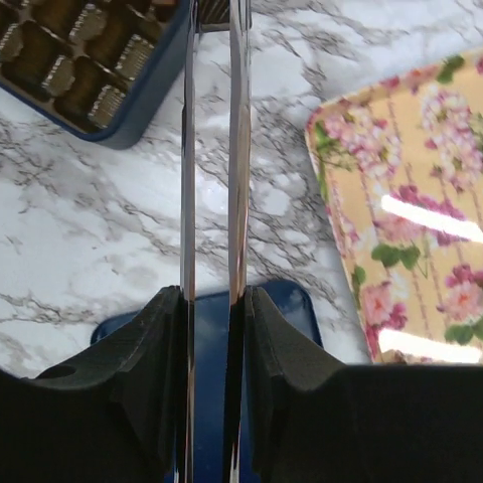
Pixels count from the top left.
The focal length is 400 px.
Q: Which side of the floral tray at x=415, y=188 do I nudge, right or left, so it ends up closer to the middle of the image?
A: Right
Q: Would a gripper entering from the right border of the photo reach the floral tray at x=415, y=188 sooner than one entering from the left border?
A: Yes
